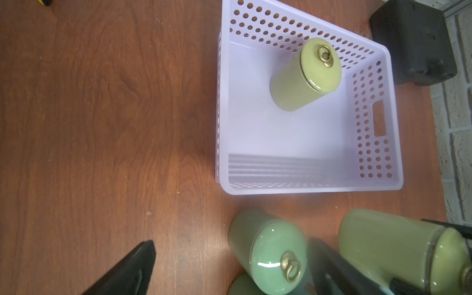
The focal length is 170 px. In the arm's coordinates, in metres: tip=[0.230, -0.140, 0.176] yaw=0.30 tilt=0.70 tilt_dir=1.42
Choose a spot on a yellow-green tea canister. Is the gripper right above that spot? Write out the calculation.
Yellow-green tea canister: pixel (308, 77)
Spot straight below the gripper: (195, 202)
Offset right in the picture ≈ 0.147 m
Offset up in the picture ≈ 0.170 m
Picture right, in the arm's axes = (cos(yaw), sin(yaw)) = (cos(0.30), sin(0.30)) = (0.955, 0.296)
Picture up, in the arm's axes = (-sin(yaw), cos(yaw)) = (-0.296, 0.955)
Move = offset right * picture right + offset up * picture up = 0.147 * (0.955, 0.296) + 0.170 * (-0.296, 0.955) = (0.090, 0.206) m
Goal = tip + move = (0.230, -0.140) + (0.090, 0.206) = (0.320, 0.066) m
Distance to move = sqrt(0.090^2 + 0.206^2) = 0.225 m
Lined up (within 0.02 m)? 0.225 >= 0.02, so no
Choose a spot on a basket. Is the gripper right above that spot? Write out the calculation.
Basket: pixel (315, 149)
Spot straight below the gripper: (195, 202)
Offset right in the picture ≈ 0.237 m
Offset up in the picture ≈ 0.087 m
Picture right, in the arm's axes = (cos(yaw), sin(yaw)) = (cos(0.30), sin(0.30)) = (0.955, 0.296)
Picture up, in the arm's axes = (-sin(yaw), cos(yaw)) = (-0.296, 0.955)
Move = offset right * picture right + offset up * picture up = 0.237 * (0.955, 0.296) + 0.087 * (-0.296, 0.955) = (0.201, 0.153) m
Goal = tip + move = (0.230, -0.140) + (0.201, 0.153) = (0.431, 0.013) m
Distance to move = sqrt(0.201^2 + 0.153^2) = 0.253 m
Lined up (within 0.02 m)? 0.253 >= 0.02, so no
